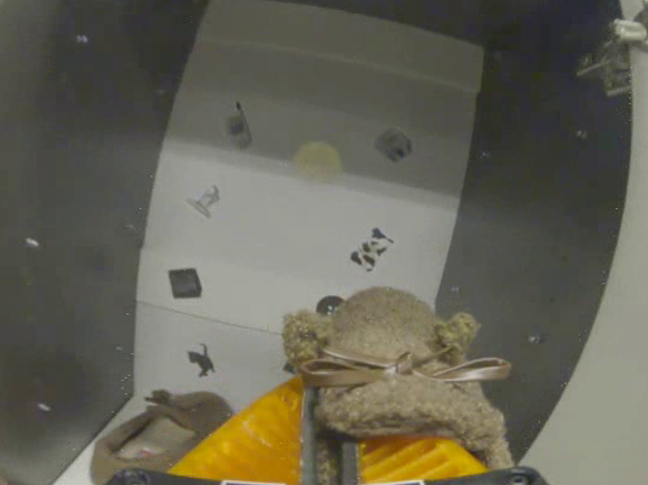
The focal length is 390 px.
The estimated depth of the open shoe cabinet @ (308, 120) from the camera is 395 millimetres.
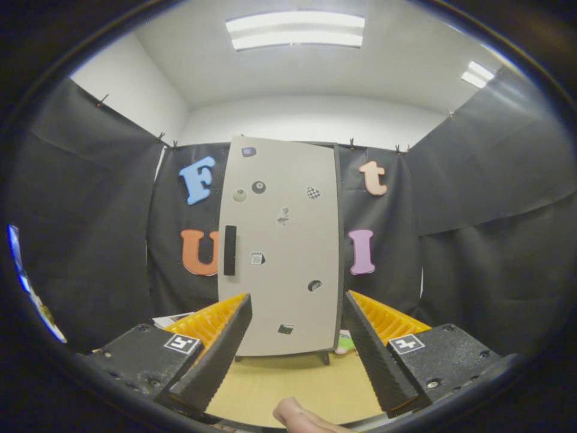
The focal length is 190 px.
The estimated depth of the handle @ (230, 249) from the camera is 473 millimetres.
